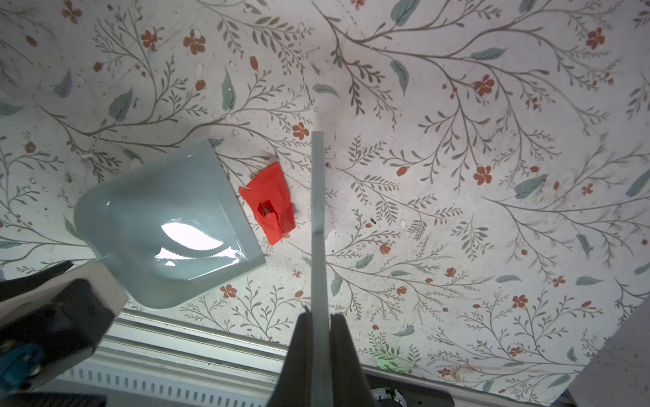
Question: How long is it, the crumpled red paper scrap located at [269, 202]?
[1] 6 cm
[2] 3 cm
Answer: [1] 6 cm

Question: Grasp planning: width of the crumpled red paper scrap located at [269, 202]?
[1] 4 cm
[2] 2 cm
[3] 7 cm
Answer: [1] 4 cm

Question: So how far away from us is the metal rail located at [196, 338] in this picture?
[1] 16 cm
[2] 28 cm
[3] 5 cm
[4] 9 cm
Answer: [2] 28 cm

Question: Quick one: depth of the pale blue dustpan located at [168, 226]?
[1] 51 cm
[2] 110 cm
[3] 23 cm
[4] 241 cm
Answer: [3] 23 cm

